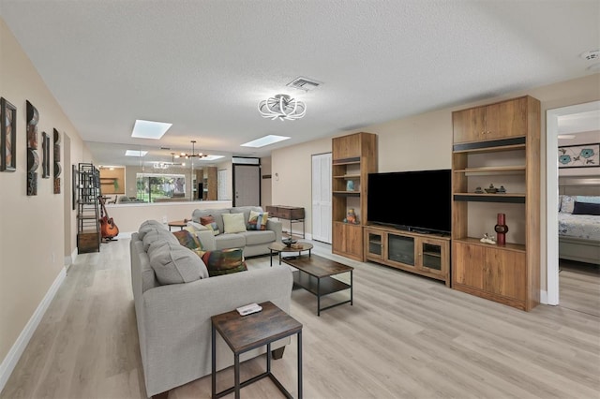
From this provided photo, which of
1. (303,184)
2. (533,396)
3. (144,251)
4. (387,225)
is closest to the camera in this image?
(533,396)

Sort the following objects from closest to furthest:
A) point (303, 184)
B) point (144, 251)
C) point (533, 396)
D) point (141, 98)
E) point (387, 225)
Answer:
point (533, 396) < point (144, 251) < point (141, 98) < point (387, 225) < point (303, 184)

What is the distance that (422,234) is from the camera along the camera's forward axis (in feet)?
13.5

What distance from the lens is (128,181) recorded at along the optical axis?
8.09 meters

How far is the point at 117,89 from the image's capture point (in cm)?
327

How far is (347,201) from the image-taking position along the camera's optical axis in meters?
5.81

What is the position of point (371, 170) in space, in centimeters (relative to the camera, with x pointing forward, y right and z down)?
(516, 130, -52)

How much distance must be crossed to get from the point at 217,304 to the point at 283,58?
2.09 m

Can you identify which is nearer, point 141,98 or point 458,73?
point 458,73

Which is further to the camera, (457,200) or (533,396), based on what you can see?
(457,200)

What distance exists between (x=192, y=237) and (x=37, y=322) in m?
1.56

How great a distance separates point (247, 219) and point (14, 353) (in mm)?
3788

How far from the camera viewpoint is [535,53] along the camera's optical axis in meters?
2.48

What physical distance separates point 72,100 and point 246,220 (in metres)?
3.19

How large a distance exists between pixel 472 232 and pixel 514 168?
108cm

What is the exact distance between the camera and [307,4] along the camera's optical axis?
5.85 ft

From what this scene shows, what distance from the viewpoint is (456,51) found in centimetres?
240

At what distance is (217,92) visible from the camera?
3406 mm

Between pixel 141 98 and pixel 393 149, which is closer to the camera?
pixel 141 98

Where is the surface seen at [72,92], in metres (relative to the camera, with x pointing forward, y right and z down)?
(3.38, -2.70, -1.27)

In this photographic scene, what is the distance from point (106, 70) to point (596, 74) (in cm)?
488

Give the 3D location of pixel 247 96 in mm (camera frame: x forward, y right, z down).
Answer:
(3584, -665, -1289)

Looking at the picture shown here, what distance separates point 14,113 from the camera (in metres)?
2.16
